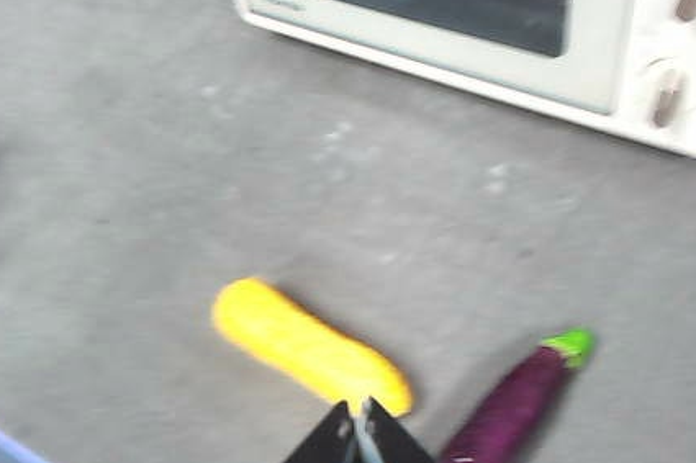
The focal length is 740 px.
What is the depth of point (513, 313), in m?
0.441
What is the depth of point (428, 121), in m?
0.528
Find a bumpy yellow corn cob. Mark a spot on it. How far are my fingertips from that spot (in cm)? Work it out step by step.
Where the fingertips would meet: at (358, 417), depth ~ 13.4 cm
Bumpy yellow corn cob: at (253, 314), depth ~ 42.9 cm
Ahead = object depth - fingertip depth = 42.9 - 13.4 = 29.5 cm
Right of the fingertips ~ -6.2 cm
Down from the fingertips ~ -0.3 cm
Total distance = sqrt(ahead**2 + right**2 + down**2) = sqrt(29.5**2 + (-6.2)**2 + (-0.3)**2) = 30.1 cm
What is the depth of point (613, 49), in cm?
41.5
